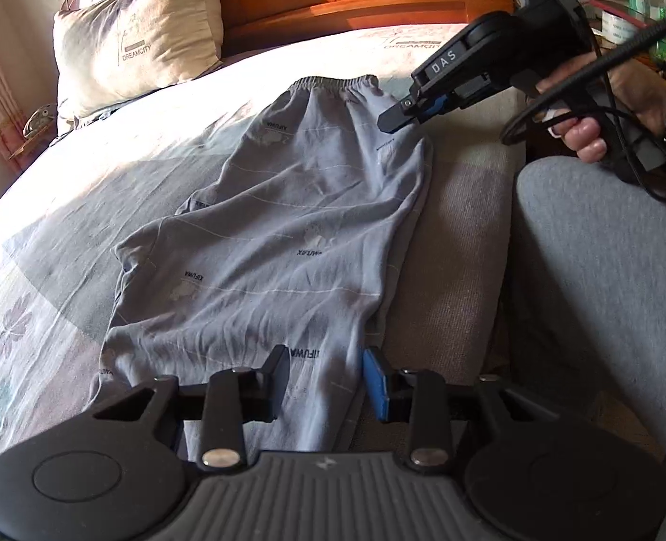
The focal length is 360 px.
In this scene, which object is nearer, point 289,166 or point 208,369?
point 208,369

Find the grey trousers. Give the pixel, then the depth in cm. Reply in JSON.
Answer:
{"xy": [281, 215], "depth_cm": 26.7}

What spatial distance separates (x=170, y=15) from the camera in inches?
23.30

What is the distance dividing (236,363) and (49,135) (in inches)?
75.63

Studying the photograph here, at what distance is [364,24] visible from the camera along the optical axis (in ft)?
2.070

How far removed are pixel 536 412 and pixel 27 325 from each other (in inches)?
17.54

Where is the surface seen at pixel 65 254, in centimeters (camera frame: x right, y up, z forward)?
(-33.0, 2.0, 34.6)

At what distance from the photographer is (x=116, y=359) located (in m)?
0.207

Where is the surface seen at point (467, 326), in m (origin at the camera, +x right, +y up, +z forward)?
(0.072, -0.030, 0.179)

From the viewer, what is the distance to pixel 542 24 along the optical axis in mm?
150

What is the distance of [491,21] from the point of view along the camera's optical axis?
0.158 m

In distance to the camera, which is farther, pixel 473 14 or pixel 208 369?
pixel 473 14

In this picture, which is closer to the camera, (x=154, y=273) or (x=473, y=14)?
(x=154, y=273)

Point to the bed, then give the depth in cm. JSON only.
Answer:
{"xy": [91, 149], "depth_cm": 62.3}

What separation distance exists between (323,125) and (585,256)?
0.250 metres

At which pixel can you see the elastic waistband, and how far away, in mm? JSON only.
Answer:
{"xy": [334, 81], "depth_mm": 330}

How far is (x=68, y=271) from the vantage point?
1.044 feet

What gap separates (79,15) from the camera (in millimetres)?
627

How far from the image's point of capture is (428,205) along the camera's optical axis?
237mm

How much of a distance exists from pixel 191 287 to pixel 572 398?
33.0 cm
